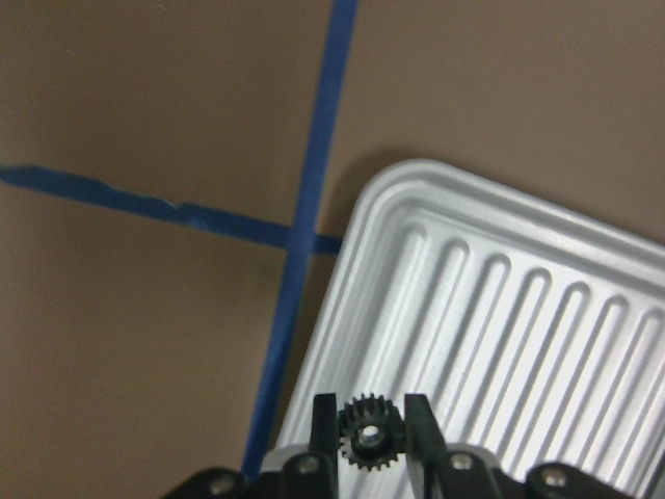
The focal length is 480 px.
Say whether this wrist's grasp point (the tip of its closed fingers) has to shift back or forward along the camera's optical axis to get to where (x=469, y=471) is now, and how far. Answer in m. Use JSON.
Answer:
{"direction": "back", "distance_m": 0.052}

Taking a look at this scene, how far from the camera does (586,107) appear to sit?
0.21m

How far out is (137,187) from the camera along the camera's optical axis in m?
0.20

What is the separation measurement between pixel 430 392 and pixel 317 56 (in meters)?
0.15

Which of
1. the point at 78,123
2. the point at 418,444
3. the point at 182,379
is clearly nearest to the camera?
the point at 418,444

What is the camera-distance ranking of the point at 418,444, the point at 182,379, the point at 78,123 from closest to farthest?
the point at 418,444
the point at 78,123
the point at 182,379

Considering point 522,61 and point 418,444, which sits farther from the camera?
point 522,61

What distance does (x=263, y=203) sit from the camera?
0.672 ft

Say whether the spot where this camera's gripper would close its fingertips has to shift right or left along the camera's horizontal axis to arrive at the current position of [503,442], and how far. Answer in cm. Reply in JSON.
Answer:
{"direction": "right", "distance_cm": 6.8}

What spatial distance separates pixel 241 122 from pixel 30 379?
14.5 cm

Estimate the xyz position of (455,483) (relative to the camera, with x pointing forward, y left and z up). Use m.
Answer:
(0.101, -0.025, -0.049)

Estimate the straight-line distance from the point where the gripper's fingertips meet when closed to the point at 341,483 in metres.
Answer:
0.06

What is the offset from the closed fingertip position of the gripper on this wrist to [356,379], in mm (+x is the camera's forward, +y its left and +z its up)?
(59, 2, -1)

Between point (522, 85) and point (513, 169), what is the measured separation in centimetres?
3.5

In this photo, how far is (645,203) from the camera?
21.7 centimetres

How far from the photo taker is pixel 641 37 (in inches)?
8.06

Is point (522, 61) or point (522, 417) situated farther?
point (522, 417)

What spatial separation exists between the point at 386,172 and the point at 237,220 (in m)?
0.07

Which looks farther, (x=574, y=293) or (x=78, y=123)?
(x=574, y=293)

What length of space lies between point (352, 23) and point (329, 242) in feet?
0.30

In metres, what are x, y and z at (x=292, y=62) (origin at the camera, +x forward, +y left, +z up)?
(0.196, 0.017, 0.076)

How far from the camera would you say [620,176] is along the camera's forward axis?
214 millimetres

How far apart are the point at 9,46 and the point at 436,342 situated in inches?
8.43

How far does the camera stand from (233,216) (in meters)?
0.20

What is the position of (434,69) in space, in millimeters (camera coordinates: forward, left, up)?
(201, -42, 75)

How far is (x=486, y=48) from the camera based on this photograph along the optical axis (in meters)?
0.20

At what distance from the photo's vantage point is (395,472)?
0.12 meters
